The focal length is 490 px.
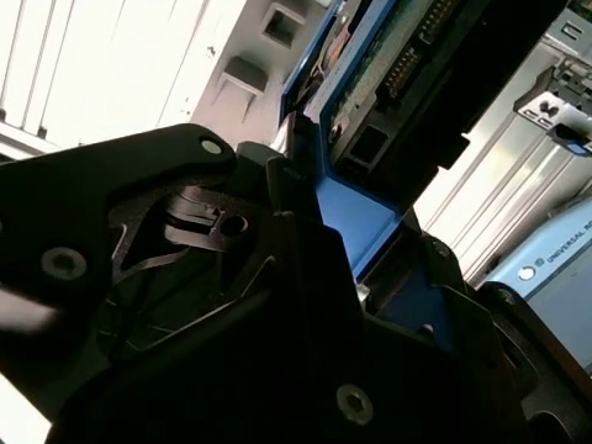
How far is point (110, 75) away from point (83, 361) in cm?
43.4

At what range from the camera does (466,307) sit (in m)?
0.101

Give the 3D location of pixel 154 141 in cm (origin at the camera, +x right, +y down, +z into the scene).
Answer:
(-2.9, -1.7, 10.1)

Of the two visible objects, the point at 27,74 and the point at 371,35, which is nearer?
the point at 371,35

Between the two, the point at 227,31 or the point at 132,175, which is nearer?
the point at 132,175

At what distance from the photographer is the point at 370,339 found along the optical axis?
0.083 metres

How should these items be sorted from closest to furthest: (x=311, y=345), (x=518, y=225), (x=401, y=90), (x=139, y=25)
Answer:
(x=311, y=345) → (x=401, y=90) → (x=139, y=25) → (x=518, y=225)

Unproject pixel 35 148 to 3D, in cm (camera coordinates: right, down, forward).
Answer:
(-26.3, -7.4, 48.9)

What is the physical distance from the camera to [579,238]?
49.0 centimetres

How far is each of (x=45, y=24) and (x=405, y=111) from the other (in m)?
0.418

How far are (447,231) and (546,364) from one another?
1.443 ft

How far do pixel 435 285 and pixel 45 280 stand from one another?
0.263 feet

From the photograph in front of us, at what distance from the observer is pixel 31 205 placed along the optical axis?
0.243 ft

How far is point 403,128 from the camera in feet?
0.408

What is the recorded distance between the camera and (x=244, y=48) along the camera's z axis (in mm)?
425

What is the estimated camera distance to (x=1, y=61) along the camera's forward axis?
44.2 centimetres

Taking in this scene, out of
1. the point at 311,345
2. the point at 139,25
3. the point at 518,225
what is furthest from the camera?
the point at 518,225

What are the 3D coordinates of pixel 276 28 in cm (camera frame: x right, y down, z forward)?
(-1.6, -15.9, 39.5)

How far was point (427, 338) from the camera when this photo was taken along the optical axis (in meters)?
0.093

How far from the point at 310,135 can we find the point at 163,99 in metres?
0.348

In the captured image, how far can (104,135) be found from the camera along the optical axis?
0.481 m

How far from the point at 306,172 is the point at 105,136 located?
0.410 meters

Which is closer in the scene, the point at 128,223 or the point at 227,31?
the point at 128,223
